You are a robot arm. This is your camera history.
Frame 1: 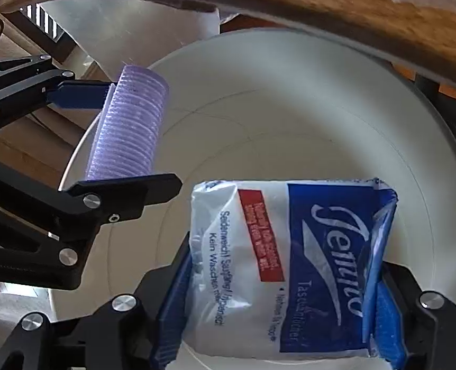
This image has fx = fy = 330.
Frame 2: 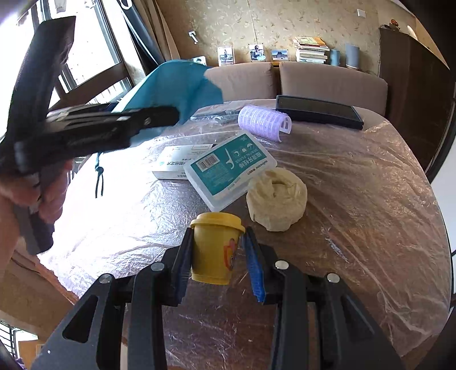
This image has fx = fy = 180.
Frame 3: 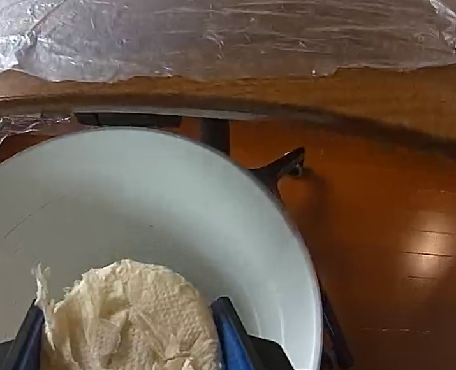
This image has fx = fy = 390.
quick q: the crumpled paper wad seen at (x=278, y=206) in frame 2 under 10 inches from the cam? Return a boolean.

True

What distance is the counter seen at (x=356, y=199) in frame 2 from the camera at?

5.5 inches

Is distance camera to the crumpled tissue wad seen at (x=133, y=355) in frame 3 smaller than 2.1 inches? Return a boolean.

False

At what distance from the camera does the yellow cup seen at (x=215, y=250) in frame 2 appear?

3.9 inches

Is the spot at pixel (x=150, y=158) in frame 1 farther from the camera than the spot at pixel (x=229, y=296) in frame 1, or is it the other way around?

The spot at pixel (x=150, y=158) in frame 1

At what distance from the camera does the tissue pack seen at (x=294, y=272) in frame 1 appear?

3.5 inches

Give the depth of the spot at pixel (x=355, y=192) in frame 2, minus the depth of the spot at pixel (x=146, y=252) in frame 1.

-5.4 inches

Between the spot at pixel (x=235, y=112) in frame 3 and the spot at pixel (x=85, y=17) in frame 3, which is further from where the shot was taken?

The spot at pixel (x=85, y=17) in frame 3

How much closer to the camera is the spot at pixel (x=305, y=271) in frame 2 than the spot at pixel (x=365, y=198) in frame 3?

34.4 inches

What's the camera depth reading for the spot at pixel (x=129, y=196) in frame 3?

11.3 inches

